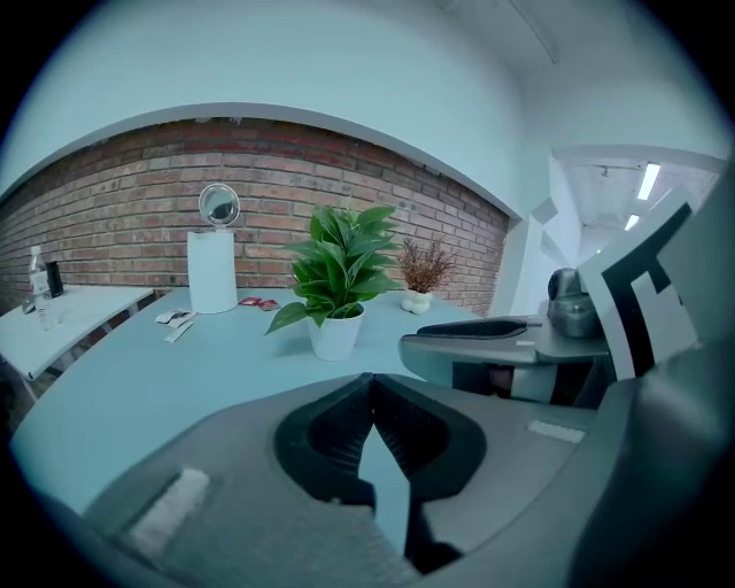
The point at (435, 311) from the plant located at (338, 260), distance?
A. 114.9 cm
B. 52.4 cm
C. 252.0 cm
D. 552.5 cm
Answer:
B. 52.4 cm
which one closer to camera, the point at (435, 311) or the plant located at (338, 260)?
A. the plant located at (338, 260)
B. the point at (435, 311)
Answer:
A. the plant located at (338, 260)
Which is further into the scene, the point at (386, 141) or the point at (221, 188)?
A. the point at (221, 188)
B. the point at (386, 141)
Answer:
B. the point at (386, 141)
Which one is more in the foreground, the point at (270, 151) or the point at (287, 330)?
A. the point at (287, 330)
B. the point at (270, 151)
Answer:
A. the point at (287, 330)
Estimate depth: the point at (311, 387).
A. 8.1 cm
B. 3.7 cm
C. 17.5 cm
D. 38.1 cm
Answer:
A. 8.1 cm
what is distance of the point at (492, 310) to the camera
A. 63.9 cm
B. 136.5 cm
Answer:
B. 136.5 cm
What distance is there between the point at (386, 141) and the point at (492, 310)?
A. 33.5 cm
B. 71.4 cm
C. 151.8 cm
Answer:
C. 151.8 cm
